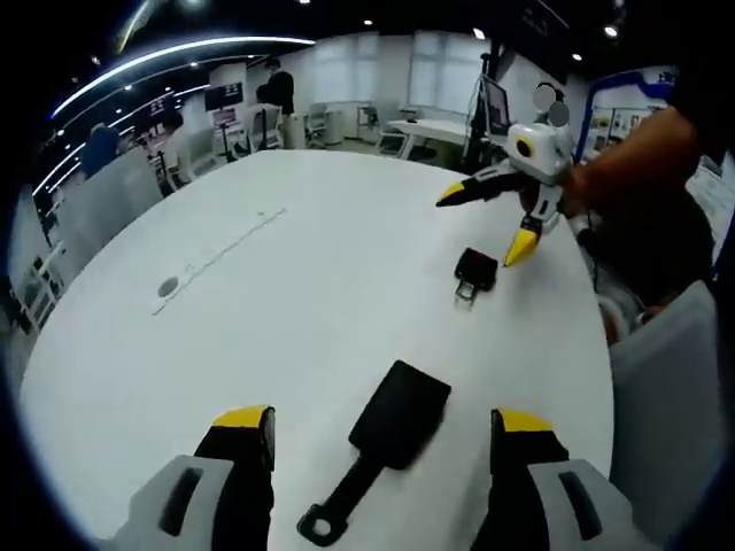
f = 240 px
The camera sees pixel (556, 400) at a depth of 18.4 centimetres.
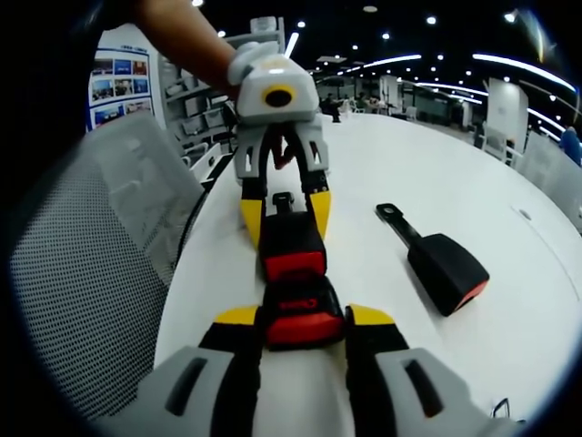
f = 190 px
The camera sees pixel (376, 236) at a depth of 18.9 centimetres.
